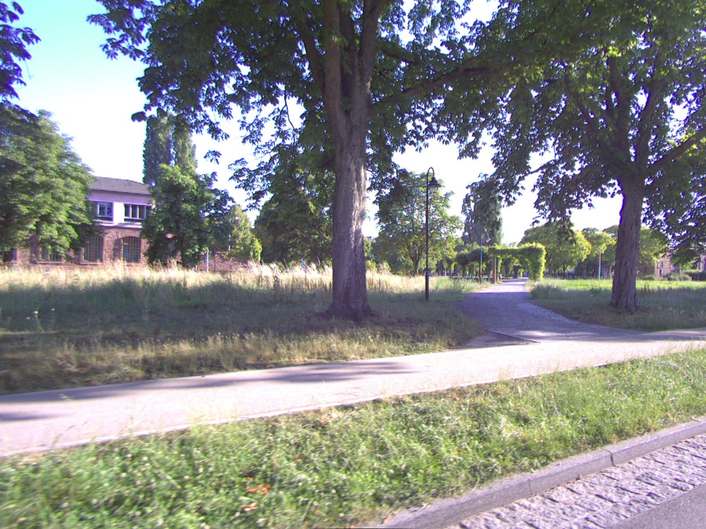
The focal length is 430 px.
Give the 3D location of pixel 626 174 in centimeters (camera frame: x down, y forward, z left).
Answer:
(-271, 1335, -860)

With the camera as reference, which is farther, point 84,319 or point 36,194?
point 36,194

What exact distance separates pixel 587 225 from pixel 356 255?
63.4 metres

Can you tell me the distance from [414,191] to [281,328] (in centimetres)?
3176

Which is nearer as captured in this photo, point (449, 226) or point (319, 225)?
point (319, 225)

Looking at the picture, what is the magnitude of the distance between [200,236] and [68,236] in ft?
24.2

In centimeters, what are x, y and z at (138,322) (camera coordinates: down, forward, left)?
(123, 977, 472)

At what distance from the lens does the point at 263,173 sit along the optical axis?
11.4 m

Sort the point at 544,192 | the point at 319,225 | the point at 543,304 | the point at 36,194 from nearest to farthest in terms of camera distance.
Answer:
the point at 543,304
the point at 544,192
the point at 36,194
the point at 319,225

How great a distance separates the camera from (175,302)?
12305 millimetres

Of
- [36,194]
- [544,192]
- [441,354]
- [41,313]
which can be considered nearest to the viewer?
[441,354]

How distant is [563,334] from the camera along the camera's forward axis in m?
9.68

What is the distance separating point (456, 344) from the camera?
8.20 meters

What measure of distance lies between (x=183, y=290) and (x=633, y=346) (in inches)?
492

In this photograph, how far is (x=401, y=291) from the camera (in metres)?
20.4

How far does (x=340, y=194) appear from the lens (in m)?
8.75

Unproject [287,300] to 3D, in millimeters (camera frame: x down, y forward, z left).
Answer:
(1053, 13136, 1957)

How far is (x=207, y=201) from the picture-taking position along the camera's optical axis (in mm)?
30168

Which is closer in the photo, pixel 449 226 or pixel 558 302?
pixel 558 302

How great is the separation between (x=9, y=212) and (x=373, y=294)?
21.5 m

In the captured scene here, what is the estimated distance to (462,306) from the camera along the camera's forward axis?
552 inches

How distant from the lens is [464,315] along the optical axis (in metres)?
11.7

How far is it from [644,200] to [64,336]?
16703 millimetres
